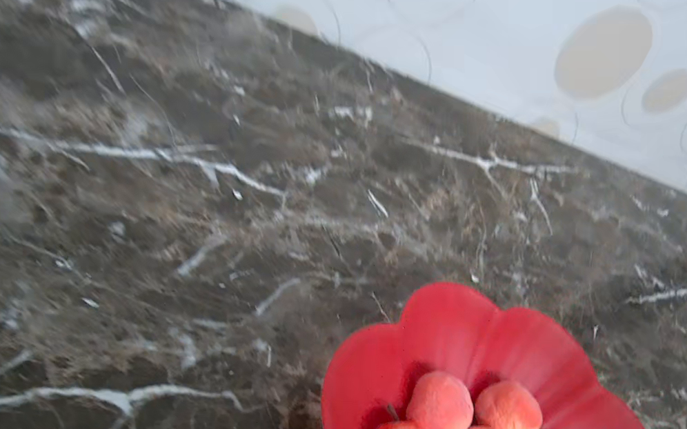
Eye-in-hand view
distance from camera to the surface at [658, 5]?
Roughly 508 mm
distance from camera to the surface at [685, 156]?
Roughly 647 mm
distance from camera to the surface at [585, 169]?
Roughly 587 mm
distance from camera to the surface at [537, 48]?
Roughly 538 mm
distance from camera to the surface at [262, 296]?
Roughly 309 mm
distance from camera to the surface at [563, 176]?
Roughly 556 mm
